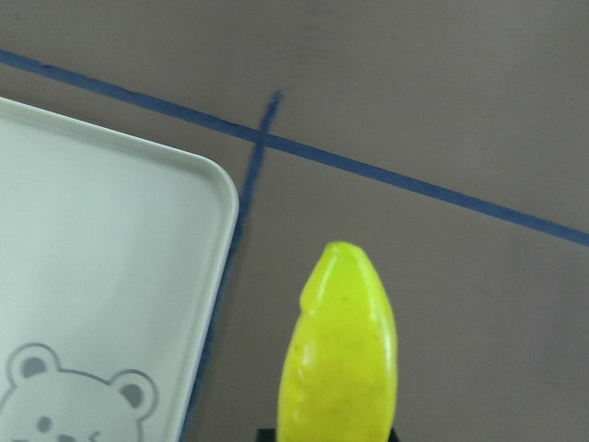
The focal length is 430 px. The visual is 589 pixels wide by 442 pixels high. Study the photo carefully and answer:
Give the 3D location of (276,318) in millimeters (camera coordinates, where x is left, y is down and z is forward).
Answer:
(13, 69, 313)

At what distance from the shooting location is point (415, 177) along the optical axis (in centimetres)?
33.2

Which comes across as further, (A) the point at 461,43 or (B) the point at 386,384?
(A) the point at 461,43

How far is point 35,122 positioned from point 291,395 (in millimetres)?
286

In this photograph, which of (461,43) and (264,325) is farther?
(461,43)

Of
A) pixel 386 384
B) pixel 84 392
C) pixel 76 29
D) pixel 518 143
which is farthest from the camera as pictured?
pixel 518 143

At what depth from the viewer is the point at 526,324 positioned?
328 millimetres

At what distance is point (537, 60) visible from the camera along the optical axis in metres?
0.349

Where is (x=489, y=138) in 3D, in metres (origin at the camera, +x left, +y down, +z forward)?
(-0.154, -0.067, 0.339)

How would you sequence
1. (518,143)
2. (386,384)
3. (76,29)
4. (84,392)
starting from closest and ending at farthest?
(386,384) < (84,392) < (76,29) < (518,143)

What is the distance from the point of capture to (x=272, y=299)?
31.4 centimetres

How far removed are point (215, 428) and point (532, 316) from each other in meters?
0.251

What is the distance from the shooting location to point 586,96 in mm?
350

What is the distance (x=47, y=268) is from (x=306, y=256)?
184 mm

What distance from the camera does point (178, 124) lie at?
320 mm

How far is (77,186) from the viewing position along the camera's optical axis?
1.011 ft

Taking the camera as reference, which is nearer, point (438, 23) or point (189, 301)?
point (189, 301)

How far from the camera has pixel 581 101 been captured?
0.349 meters

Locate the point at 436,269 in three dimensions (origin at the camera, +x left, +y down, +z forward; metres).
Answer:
(-0.108, 0.035, 0.326)

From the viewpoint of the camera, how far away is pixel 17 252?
0.301 metres

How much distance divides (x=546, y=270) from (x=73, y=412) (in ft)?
1.193

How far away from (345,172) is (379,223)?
47mm

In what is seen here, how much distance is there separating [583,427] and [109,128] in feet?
1.385
